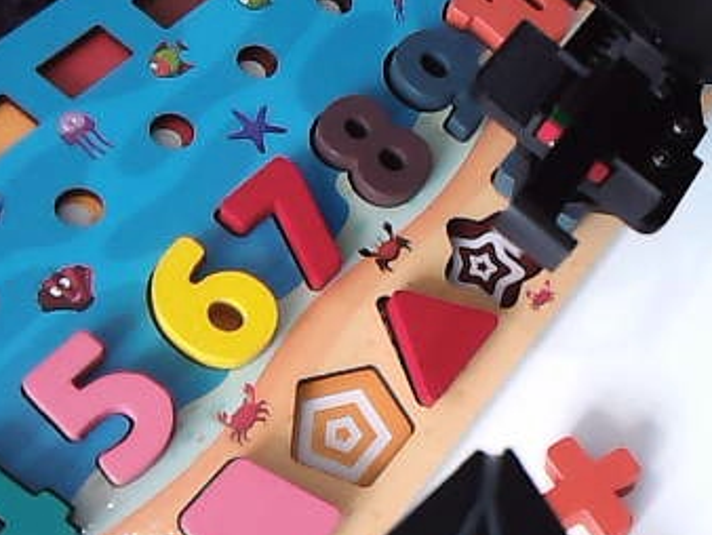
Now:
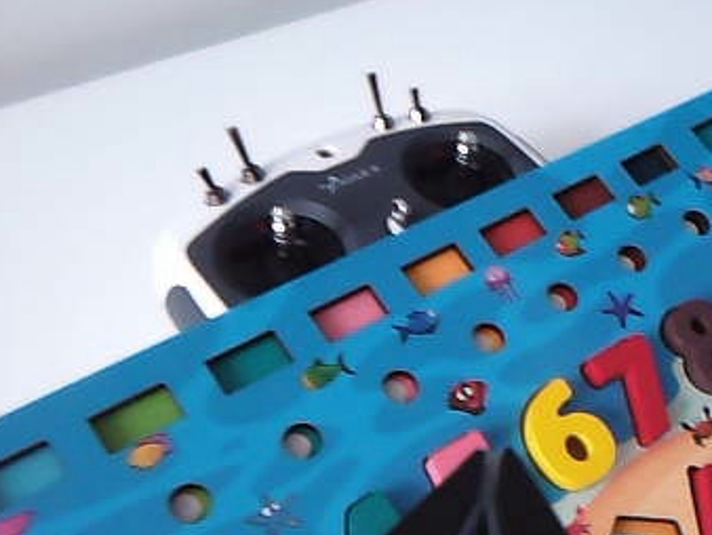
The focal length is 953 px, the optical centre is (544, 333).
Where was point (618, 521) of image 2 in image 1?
[301, 386]
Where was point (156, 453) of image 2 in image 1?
out of view
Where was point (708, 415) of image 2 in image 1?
[391, 233]
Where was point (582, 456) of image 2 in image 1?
[235, 324]
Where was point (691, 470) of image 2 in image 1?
[382, 302]
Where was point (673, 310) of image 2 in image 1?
[321, 116]
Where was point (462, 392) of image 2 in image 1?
[57, 286]
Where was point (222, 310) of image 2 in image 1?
out of view
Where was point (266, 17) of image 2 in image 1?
out of view
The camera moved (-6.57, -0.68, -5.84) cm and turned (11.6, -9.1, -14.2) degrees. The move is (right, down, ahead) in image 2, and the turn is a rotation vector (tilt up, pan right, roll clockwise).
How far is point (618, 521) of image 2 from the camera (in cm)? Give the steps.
Same point in image 1: (301, 386)
Lens distortion: small
With the camera's turn undone = (301, 386) rotated by (-11.6, 9.1, 14.2) degrees = (423, 535)
Disparity in x = 423 - 618 = -195 px
Pixels from centre = 423 - 544 = -121 px
Depth = (focal length * move right - pixels from centre * move ahead) / disparity = (953 * (-6.57) - (-121) * (-5.84)) / (-195) = (-6261.21 - 706.64) / (-195) = -6967.85 / (-195) = 35.7 cm
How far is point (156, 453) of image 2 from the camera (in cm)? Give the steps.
Same point in image 1: out of view, so can't triangulate
Depth by eye ≈ 32.1 cm
